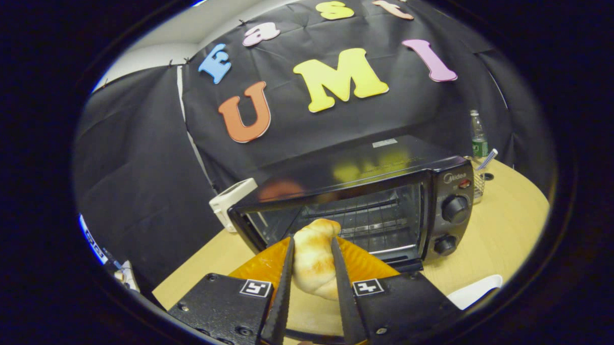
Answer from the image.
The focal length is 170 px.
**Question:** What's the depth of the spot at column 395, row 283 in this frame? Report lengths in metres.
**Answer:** Its depth is about 0.052 m.

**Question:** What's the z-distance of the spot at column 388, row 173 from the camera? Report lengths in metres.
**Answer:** Close to 0.161 m.

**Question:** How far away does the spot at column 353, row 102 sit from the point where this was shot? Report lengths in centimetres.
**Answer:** It's about 59.3 cm away.

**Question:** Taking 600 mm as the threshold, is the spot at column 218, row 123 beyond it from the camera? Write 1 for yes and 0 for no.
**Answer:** 1

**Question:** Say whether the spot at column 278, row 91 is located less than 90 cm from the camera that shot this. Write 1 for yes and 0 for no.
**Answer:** 1

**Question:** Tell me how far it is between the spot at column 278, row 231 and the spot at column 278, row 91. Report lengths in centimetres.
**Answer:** Roughly 69.1 cm.

